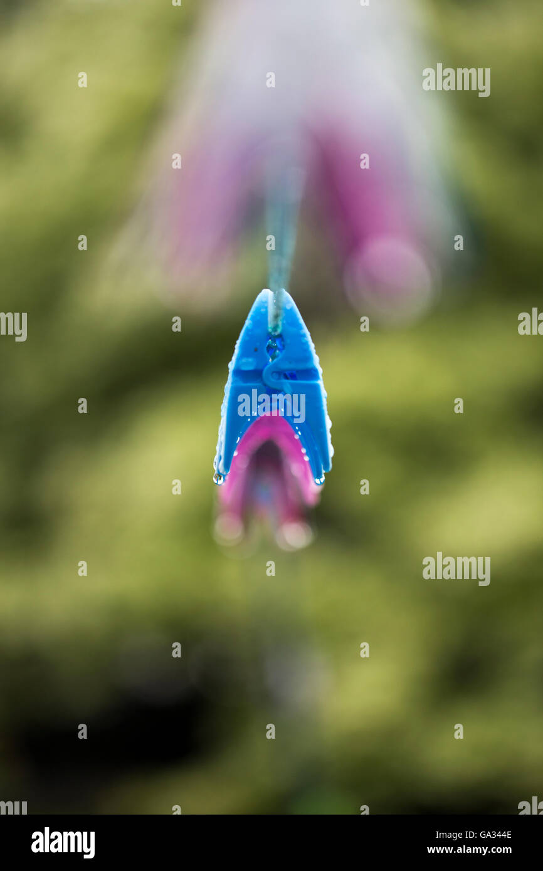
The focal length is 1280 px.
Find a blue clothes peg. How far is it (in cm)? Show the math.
Location: (274, 377)
Endpoints: (269, 290), (315, 482)
Apparent size = sqrt((315 - 269)^2 + (482 - 290)^2) = 197 px
Actual size: about 7.4 cm
Distance = focal length * actual size / apparent size = 1280 * 7.4 / 197 = 48.1 cm
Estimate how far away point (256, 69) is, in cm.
51.3
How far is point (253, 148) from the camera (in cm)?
50.2
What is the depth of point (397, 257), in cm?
54.2
